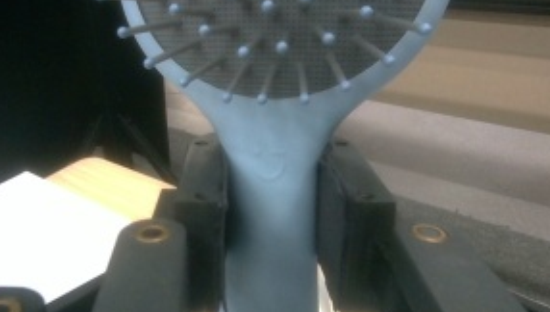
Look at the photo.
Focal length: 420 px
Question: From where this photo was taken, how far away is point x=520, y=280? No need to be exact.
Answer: The camera's distance to point x=520, y=280 comes out to 1371 mm.

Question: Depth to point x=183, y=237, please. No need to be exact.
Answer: The picture puts point x=183, y=237 at a depth of 70 mm.

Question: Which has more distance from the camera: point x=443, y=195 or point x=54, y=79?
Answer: Of point x=54, y=79 and point x=443, y=195, the more distant from the viewpoint is point x=443, y=195.

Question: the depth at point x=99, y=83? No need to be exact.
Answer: The camera sees point x=99, y=83 at a depth of 1168 mm.

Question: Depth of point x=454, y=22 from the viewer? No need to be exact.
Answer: Point x=454, y=22 sits 1421 mm from the camera.

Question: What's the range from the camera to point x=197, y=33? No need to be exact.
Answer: The depth at point x=197, y=33 is 83 mm.

